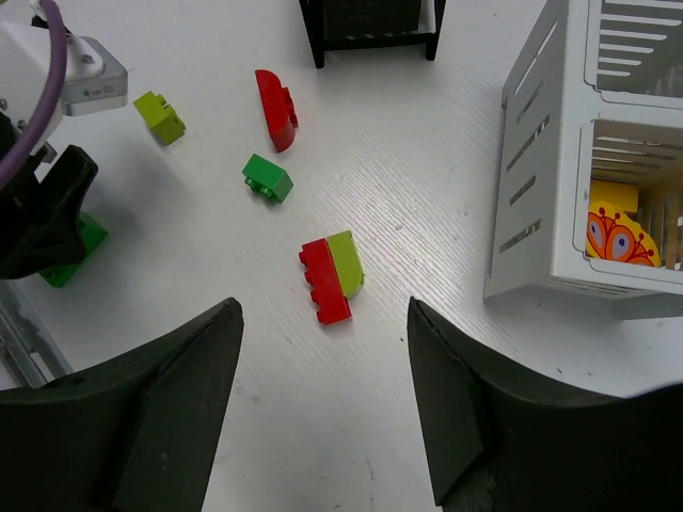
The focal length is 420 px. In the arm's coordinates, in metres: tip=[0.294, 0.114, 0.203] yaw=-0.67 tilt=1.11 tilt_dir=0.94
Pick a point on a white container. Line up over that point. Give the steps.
White container: at (591, 114)
Where the gripper would land: (351, 336)
Error right in the image ≈ 0.132 m
Error up in the image ≈ 0.107 m
Image right, in the arm's axes = (cos(yaw), sin(yaw)) = (cos(-0.67), sin(-0.67)) = (0.784, -0.621)
Image up, in the arm's axes = (-sin(yaw), cos(yaw)) = (0.621, 0.784)
Move = error right × image right + error up × image up = 0.132 × (0.784, -0.621) + 0.107 × (0.621, 0.784) = (0.170, 0.002) m
Goal = tip + move = (0.294, 0.114) + (0.170, 0.002) = (0.464, 0.116) m
Distance to move = √(0.170² + 0.002²) = 0.170 m
Already lined up (within 0.02 m)? 0.170 ≥ 0.02, so no
